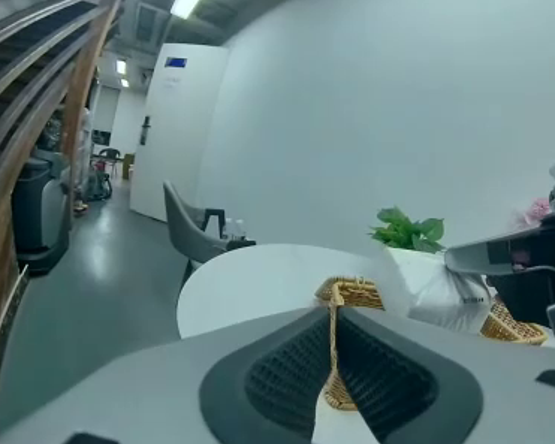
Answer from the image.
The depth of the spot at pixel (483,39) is 38.0 centimeters.
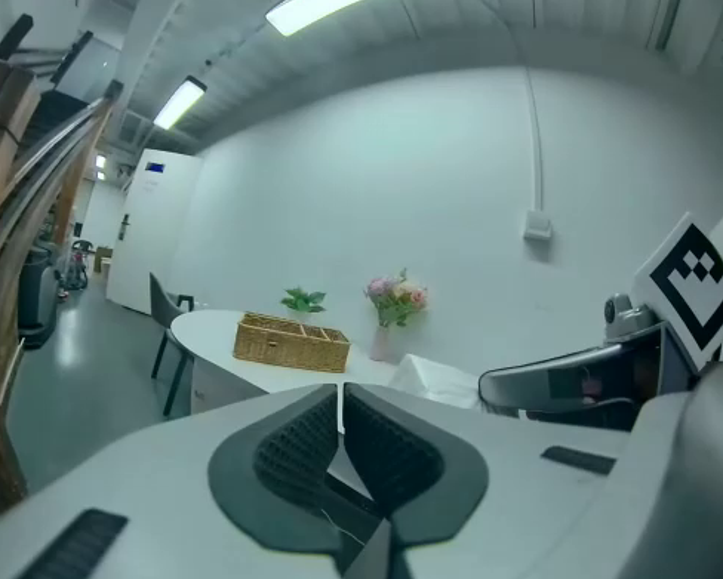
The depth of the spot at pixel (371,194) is 101.8 centimeters.
